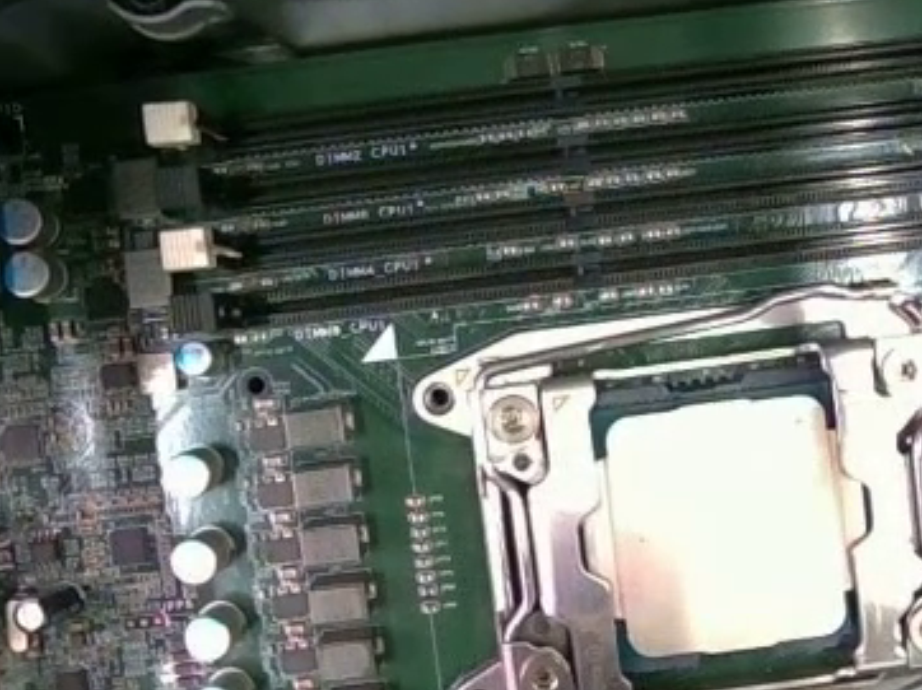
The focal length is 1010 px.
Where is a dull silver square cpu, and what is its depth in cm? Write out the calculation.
Position in the image: (724, 523)
Endpoints: (715, 404), (738, 650)
Span in the image = sqrt((738 - 715)^2 + (650 - 404)^2) = 247 px
Actual span: about 4.3 cm
Depth = focal length * actual span / span in the image = 1010 * 4.3 / 247 = 17.6 cm
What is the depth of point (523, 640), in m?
0.179
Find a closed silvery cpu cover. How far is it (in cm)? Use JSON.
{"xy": [913, 507], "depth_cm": 17.7}
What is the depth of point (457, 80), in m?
0.177
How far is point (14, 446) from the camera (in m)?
0.180
